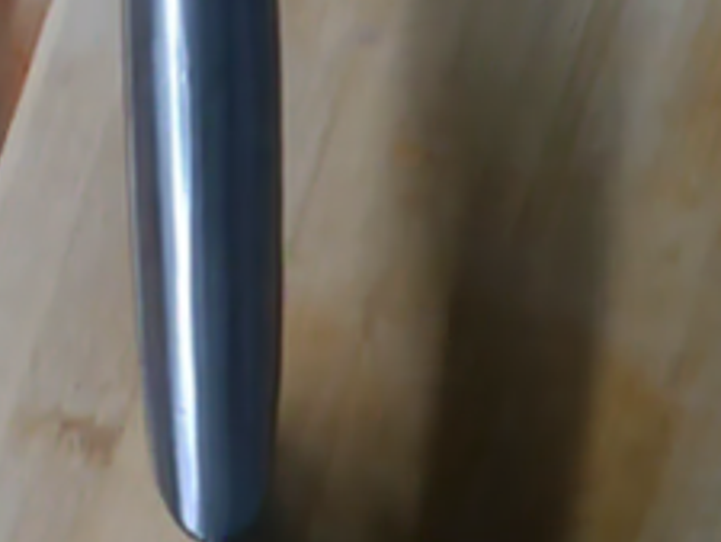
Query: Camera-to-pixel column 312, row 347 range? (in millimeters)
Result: roughly 277 millimetres
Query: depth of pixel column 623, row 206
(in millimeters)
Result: roughly 281 millimetres
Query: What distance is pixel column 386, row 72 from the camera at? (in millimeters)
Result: roughly 277 millimetres
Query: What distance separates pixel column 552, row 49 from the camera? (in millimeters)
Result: roughly 280 millimetres
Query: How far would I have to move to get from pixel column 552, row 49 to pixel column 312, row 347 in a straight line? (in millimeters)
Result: roughly 73 millimetres
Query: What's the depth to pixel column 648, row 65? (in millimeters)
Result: roughly 281 millimetres
